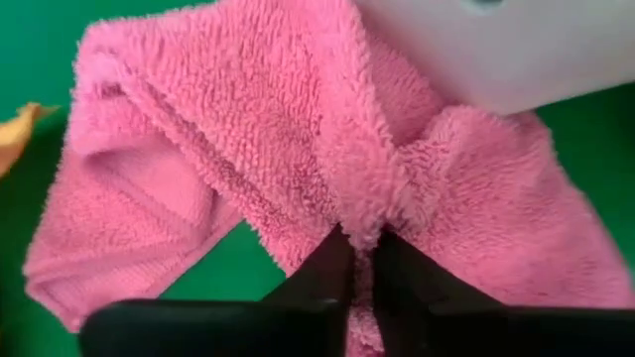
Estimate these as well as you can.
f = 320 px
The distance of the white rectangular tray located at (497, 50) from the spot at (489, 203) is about 5.8 centimeters.
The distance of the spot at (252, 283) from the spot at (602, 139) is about 15.6 centimeters.
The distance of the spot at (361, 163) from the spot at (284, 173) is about 2.6 centimeters.
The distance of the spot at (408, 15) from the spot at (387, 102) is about 3.0 centimeters.
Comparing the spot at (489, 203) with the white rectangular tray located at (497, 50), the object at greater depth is the spot at (489, 203).
